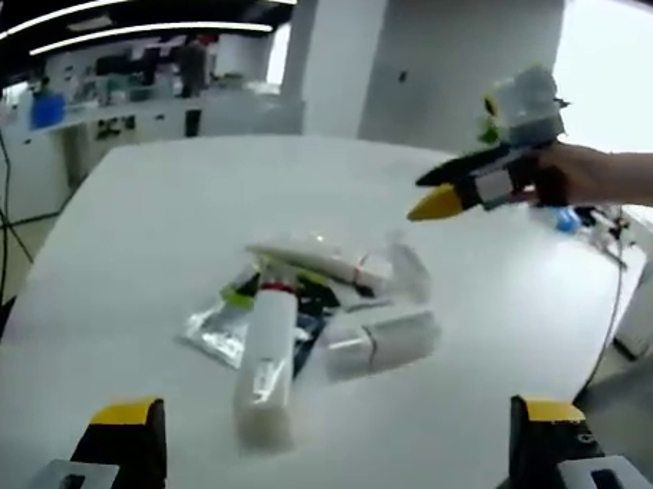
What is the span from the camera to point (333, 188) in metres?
0.653

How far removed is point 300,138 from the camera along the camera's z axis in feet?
3.655

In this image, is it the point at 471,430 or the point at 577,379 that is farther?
the point at 577,379

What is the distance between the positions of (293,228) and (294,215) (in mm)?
46

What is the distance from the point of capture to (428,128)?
2.846m

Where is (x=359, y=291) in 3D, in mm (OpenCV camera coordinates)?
(39, 55, 350)

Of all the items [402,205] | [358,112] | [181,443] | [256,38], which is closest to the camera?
[181,443]

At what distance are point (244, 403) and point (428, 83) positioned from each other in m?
3.262

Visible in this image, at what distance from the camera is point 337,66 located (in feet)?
8.204

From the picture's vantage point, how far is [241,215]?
481 millimetres

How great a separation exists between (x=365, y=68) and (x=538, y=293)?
112.20 inches

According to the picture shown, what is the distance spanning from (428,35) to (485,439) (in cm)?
344.2

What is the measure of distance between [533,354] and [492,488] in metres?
0.192

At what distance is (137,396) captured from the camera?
0.188m

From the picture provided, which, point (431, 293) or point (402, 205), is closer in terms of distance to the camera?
point (431, 293)

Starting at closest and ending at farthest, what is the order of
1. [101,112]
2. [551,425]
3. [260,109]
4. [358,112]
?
1. [551,425]
2. [260,109]
3. [101,112]
4. [358,112]

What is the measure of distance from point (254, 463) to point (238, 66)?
535.5 centimetres

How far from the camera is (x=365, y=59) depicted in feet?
8.406

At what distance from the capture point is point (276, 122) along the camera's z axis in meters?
1.189

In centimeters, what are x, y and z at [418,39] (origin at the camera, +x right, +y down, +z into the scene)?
(96.2, -221.5, 261.3)

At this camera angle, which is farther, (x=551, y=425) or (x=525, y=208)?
(x=525, y=208)

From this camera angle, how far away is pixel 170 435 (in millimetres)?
169

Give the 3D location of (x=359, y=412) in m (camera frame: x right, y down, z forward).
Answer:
(0.027, 0.133, 0.216)
